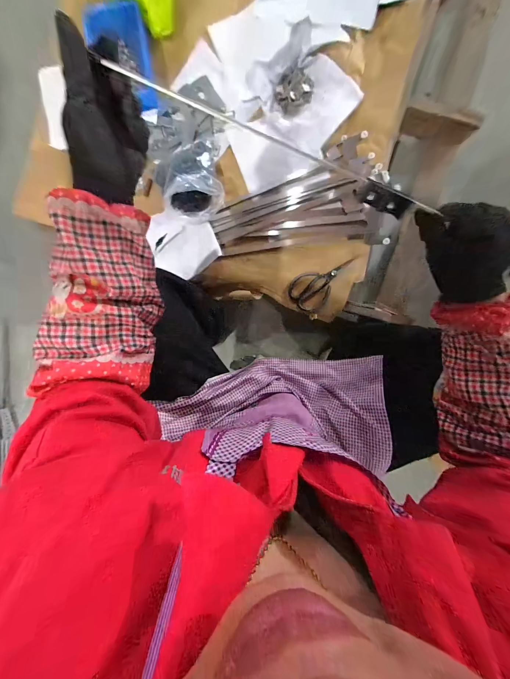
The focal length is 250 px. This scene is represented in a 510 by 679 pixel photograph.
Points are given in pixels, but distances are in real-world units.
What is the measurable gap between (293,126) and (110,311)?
657 millimetres

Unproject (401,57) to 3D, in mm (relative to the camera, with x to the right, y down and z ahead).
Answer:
(348, -670, 591)

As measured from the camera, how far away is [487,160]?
0.791 metres

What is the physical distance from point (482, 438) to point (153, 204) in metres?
0.835

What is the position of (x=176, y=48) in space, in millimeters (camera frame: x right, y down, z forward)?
(-196, -725, 620)

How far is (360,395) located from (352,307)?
1.107ft

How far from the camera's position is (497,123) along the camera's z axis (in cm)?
76.1

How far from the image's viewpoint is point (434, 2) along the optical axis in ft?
1.893

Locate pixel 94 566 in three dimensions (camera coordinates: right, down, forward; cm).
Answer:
(-9.2, 13.1, 14.3)

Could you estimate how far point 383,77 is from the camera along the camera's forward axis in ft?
2.023

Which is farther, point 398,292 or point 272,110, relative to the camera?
point 398,292

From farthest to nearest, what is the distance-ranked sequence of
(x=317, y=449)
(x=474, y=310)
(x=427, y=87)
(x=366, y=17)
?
1. (x=427, y=87)
2. (x=366, y=17)
3. (x=474, y=310)
4. (x=317, y=449)

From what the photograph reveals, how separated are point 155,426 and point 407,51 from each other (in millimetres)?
957

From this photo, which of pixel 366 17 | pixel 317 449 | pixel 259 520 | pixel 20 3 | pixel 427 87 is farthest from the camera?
pixel 20 3

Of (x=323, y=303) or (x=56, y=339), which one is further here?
(x=323, y=303)

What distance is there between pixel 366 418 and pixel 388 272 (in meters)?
0.530

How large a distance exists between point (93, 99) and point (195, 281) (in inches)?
17.81

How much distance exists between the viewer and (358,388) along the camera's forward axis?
461mm

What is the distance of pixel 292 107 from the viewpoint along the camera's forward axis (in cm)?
62.0

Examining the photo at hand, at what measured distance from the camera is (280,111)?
628mm

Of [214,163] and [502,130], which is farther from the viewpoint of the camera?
[502,130]

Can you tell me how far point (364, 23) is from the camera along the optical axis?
1.964 feet

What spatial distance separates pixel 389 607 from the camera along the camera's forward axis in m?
0.146
